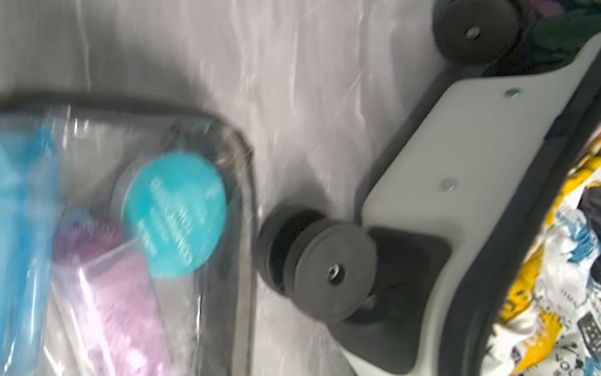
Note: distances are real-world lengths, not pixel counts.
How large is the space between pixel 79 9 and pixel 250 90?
0.119 m

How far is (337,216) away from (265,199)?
0.260 feet

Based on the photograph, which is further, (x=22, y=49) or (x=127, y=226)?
(x=127, y=226)

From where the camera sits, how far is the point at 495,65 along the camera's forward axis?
0.469 meters

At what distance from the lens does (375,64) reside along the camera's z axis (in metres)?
0.392

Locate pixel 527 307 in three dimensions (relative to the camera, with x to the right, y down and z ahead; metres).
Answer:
(0.125, 0.065, 0.332)

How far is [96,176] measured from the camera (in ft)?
0.673

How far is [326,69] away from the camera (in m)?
0.344

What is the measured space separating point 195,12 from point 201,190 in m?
0.095

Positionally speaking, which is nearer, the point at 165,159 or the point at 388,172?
the point at 165,159

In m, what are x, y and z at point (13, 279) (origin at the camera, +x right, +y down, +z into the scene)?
(-0.109, 0.035, 0.154)

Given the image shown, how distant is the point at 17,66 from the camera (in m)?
0.171

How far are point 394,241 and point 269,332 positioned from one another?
0.102 m

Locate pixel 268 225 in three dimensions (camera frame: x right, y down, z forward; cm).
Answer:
(-2.2, 2.2, 30.0)

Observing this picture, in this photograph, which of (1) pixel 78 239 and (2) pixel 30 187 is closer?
(2) pixel 30 187

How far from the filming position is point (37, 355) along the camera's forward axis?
18.7 cm

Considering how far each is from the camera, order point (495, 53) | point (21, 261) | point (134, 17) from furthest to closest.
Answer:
point (495, 53) > point (134, 17) > point (21, 261)

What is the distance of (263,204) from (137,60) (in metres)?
0.124

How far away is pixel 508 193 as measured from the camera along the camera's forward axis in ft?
1.081

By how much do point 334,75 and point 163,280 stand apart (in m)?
0.193

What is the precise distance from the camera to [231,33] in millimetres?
269

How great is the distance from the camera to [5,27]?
0.542ft

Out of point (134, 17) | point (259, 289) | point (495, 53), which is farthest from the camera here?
point (495, 53)
